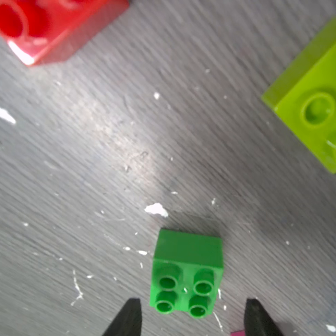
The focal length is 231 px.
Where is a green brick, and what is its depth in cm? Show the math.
Location: (186, 266)
Opposite edges: (151, 269), (221, 280)
Size in pixels = sqrt((221 - 151)^2 + (280 - 269)^2) = 71 px
Actual size: about 3.2 cm
Distance = focal length * actual size / size in pixels = 231 * 3.2 / 71 = 10.4 cm
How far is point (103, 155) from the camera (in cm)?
9.9
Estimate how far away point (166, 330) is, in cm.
15.6
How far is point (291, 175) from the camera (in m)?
0.100
